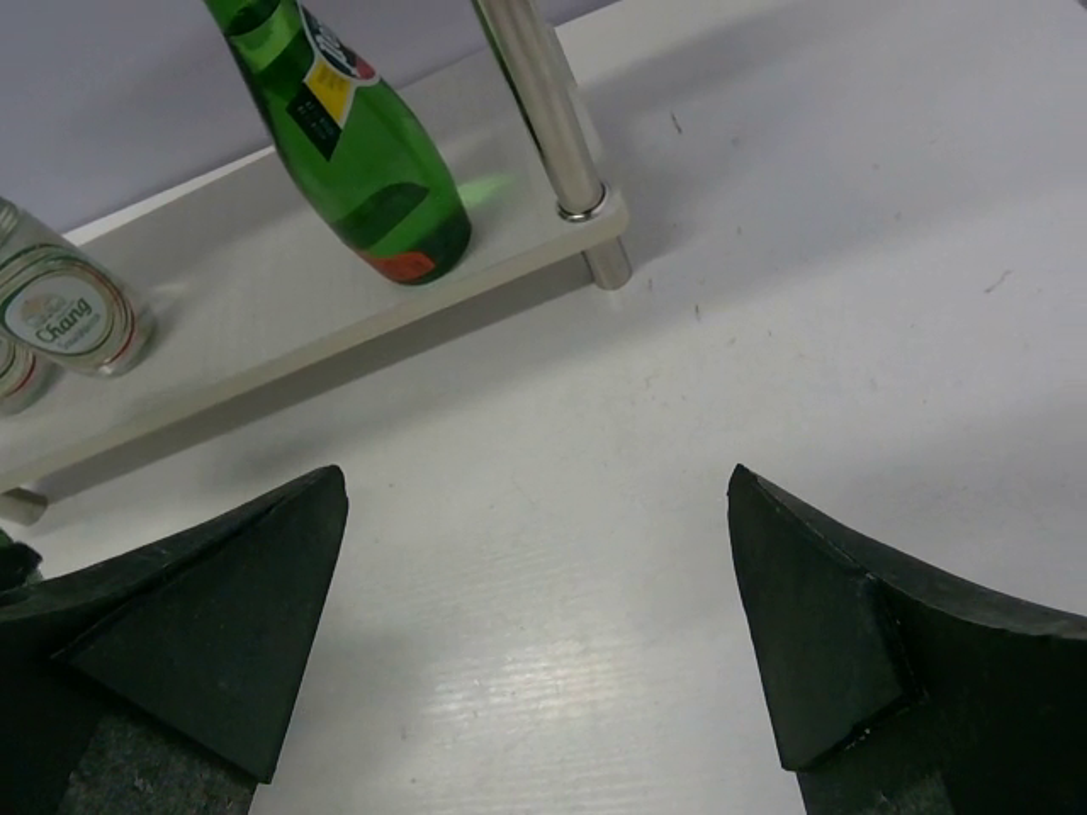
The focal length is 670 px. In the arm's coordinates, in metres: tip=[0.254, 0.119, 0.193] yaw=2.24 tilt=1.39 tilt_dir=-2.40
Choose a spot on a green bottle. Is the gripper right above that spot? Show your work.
Green bottle: at (360, 157)
Spot straight below the gripper: (690, 629)
Error right in the picture: about -0.101 m
Error up in the picture: about 0.180 m
Picture right, in the arm's axes = (cos(yaw), sin(yaw)) = (cos(2.24), sin(2.24)) = (-0.620, 0.784)
Picture up, in the arm's axes = (-sin(yaw), cos(yaw)) = (-0.784, -0.620)
Move = error right * picture right + error up * picture up = -0.101 * (-0.620, 0.784) + 0.180 * (-0.784, -0.620) = (-0.078, -0.191) m
Target = tip + move = (0.254, 0.119) + (-0.078, -0.191) = (0.176, -0.072) m
Distance to move = sqrt((-0.078)^2 + (-0.191)^2) = 0.206 m
Lined up (within 0.02 m)? 0.206 >= 0.02, so no
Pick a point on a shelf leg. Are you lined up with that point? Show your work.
Shelf leg: at (522, 41)
Spot straight below the gripper: (690, 629)
Error right in the picture: about -0.018 m
Error up in the picture: about 0.200 m
Picture right, in the arm's axes = (cos(yaw), sin(yaw)) = (cos(2.24), sin(2.24)) = (-0.620, 0.784)
Picture up, in the arm's axes = (-sin(yaw), cos(yaw)) = (-0.784, -0.620)
Move = error right * picture right + error up * picture up = -0.018 * (-0.620, 0.784) + 0.200 * (-0.784, -0.620) = (-0.146, -0.138) m
Target = tip + move = (0.254, 0.119) + (-0.146, -0.138) = (0.108, -0.019) m
Distance to move = sqrt((-0.146)^2 + (-0.138)^2) = 0.201 m
Lined up (within 0.02 m)? 0.201 >= 0.02, so no
